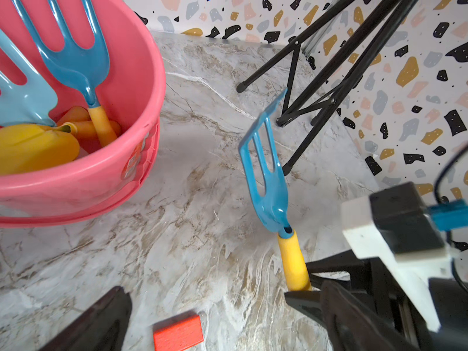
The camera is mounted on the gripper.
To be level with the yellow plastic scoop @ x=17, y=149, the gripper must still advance 3.7 inches.
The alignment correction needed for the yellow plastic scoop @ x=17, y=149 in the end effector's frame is 6.7 inches left and 1.5 inches up.
